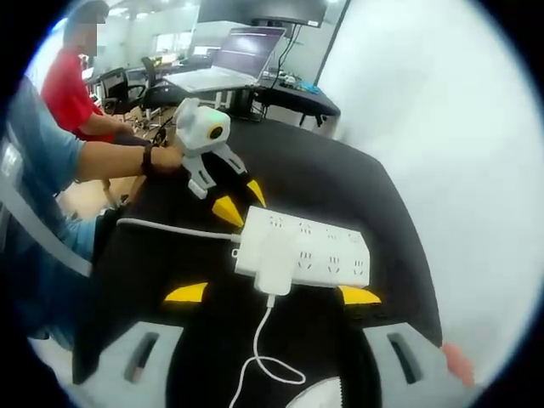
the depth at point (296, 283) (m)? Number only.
0.224
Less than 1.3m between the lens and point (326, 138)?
Yep
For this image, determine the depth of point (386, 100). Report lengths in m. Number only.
0.622
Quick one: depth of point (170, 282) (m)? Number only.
0.186
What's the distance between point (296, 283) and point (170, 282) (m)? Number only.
0.166
